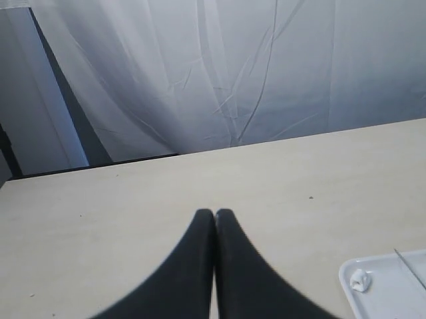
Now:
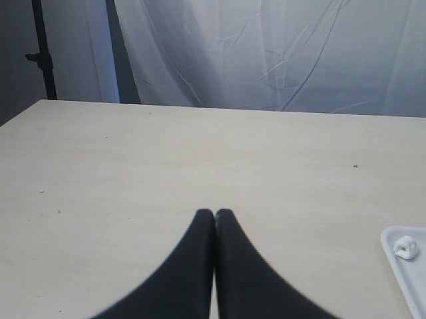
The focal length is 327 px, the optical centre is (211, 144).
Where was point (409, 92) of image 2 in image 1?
[349, 100]
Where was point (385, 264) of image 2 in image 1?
[345, 301]
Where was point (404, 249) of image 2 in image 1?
[358, 283]
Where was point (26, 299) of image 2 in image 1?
out of view
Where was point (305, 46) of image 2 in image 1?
[249, 78]
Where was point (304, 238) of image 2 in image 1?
hidden
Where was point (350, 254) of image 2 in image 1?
[316, 298]
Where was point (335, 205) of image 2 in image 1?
[298, 246]
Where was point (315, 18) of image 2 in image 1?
[252, 53]
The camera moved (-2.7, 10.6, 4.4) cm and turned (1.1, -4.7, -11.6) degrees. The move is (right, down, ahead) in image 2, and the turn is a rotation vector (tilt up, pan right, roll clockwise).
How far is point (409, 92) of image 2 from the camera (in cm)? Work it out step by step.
In image 1: (349, 100)
Lens distortion: small
Without the rotation = (349, 100) rotated by (-1.1, 4.7, 11.6) degrees = (387, 137)
Parallax in y = 137 - 92 = 45 px
Pixels from centre = 137 - 144 = -7 px
Depth = (focal length * move down - pixels from centre * move ahead) / parallax = (327 * 10.6 - (-7) * 4.4) / 45 = (3466.2 - (-30.8)) / 45 = 3497 / 45 = 77.7 cm
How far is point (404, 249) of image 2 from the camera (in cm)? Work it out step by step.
In image 1: (358, 283)
Lens distortion: small
Without the rotation = (358, 283) rotated by (-1.1, 4.7, 11.6) degrees = (359, 327)
Parallax in y = 327 - 249 = 78 px
Pixels from centre = 327 - 144 = 183 px
Depth = (focal length * move down - pixels from centre * move ahead) / parallax = (327 * 10.6 - 183 * 4.4) / 78 = (3466.2 - 805.2) / 78 = 2661 / 78 = 34.1 cm
